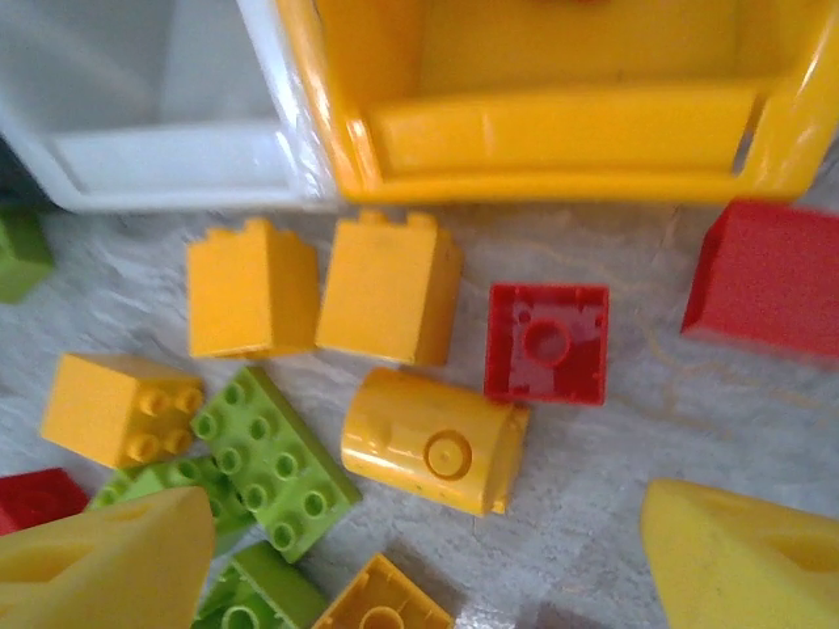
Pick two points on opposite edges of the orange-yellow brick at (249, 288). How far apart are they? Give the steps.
Physical span: about 4.2 cm
Edge pixels: (189, 290), (318, 286)
Span in pixels = sqrt((318 - 189)^2 + (290 - 286)^2) = 129 px
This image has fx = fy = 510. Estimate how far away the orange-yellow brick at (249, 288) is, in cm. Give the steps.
Depth = focal length * physical span / span in pixels = 510 * 4.2 / 129 = 16.6 cm
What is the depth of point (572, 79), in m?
0.163
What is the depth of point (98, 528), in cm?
7.4
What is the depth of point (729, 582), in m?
0.069
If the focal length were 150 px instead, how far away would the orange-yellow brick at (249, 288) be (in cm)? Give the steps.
Depth = focal length * physical span / span in pixels = 150 * 4.2 / 129 = 4.9 cm
